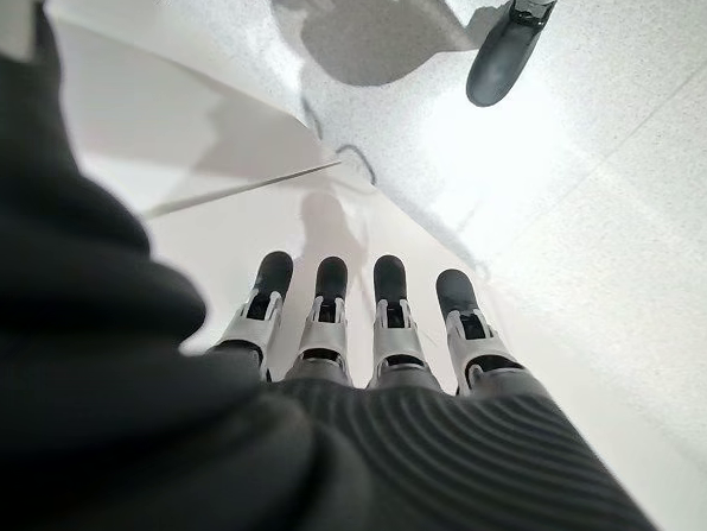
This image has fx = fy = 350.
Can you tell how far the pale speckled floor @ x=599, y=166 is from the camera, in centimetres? Approx. 53.5 centimetres.
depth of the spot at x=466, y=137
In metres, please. Approx. 0.543 metres.
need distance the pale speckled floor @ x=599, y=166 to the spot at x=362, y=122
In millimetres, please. Approx. 351 millimetres.
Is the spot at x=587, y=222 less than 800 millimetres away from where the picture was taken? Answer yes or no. Yes.
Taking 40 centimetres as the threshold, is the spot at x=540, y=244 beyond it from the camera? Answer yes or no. Yes.
